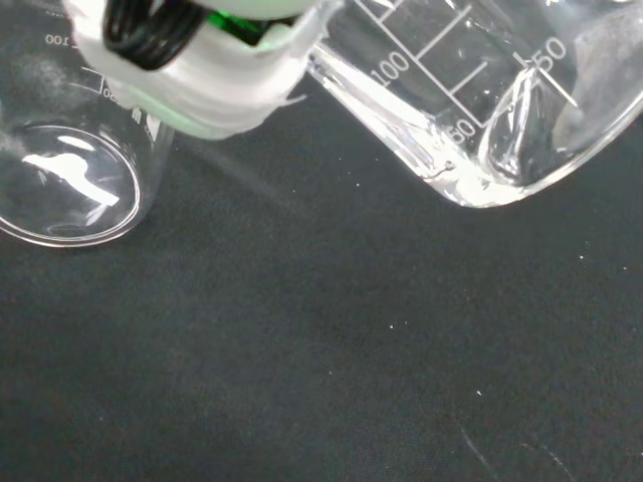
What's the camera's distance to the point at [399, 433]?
21.1 cm
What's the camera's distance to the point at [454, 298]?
26.2 cm
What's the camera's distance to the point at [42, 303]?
18.9 cm
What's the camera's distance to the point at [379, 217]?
27.3 cm
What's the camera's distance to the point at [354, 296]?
24.0 cm
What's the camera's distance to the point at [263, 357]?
20.8 cm
